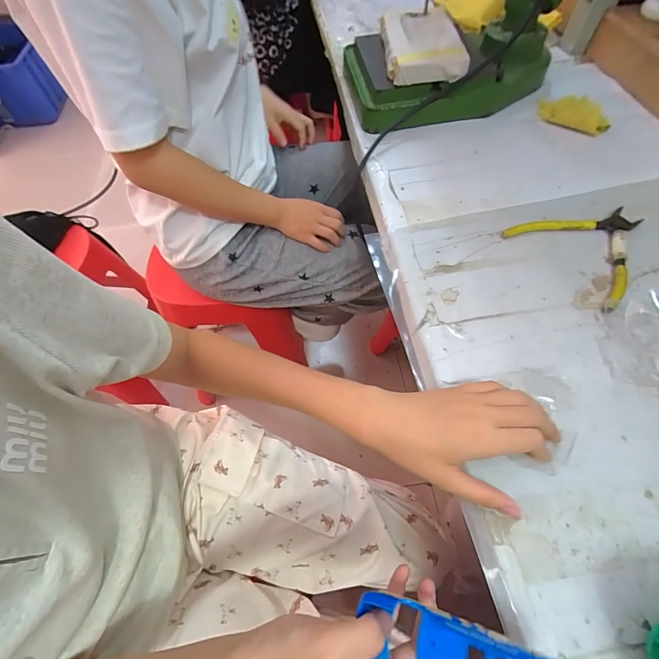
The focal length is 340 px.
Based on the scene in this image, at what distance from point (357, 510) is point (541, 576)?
0.820 feet

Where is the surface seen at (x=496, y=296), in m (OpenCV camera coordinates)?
(0.173, -0.035, 0.356)

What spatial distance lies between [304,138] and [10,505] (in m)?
0.692

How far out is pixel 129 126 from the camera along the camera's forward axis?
1.243 feet

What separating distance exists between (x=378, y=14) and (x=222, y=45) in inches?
20.81

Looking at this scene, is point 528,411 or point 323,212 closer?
point 528,411

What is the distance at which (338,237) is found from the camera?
572 mm

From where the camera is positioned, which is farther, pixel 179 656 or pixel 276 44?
pixel 276 44

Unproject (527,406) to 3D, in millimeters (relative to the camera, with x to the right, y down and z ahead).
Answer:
(150, 58, 259)

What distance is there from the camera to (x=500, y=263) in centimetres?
37.8

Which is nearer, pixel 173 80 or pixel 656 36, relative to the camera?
pixel 173 80

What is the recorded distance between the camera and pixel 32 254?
211 mm

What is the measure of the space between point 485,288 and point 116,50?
0.450 m

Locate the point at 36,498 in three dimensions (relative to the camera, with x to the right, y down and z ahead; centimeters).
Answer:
(-19.7, 11.4, 23.1)

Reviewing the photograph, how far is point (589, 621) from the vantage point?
0.739 feet

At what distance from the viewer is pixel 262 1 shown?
85.4 cm

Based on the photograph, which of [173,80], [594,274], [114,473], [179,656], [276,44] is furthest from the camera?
[276,44]

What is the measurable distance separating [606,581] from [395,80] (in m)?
0.587

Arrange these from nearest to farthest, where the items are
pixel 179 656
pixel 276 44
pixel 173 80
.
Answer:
1. pixel 179 656
2. pixel 173 80
3. pixel 276 44

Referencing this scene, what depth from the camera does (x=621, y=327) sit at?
32.8 cm

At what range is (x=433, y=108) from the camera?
50.6cm

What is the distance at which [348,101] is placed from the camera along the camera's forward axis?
572 millimetres

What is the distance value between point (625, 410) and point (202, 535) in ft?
1.544
